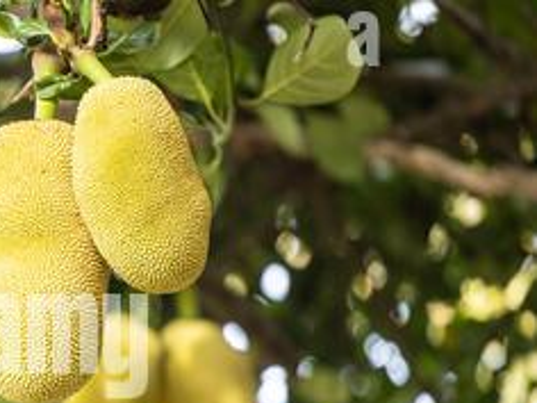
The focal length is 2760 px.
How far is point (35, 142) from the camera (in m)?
3.175
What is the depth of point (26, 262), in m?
3.066
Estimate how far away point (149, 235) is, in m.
3.022
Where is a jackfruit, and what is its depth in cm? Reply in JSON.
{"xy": [26, 267], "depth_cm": 306.3}
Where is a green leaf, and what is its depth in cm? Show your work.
Location: (312, 64)
Opposite edges: (255, 103), (351, 37)
Apparent size = sqrt((351 - 255)^2 + (103 - 37)^2) = 116 px
Real size ≈ 15.2 cm
Distance from the camera = focal length * real size / apparent size = 2760 * 15.2 / 116 = 361.7 cm
